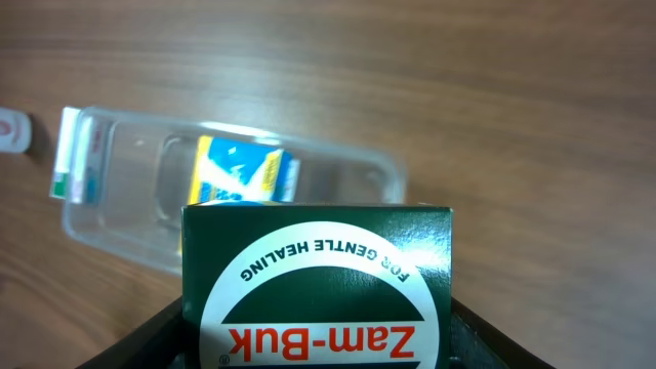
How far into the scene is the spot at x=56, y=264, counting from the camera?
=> 46.7cm
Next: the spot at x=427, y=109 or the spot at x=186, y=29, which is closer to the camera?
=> the spot at x=427, y=109
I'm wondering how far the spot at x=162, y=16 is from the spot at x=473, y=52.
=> 36.9cm
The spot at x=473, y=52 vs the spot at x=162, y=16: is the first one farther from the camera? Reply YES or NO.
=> NO
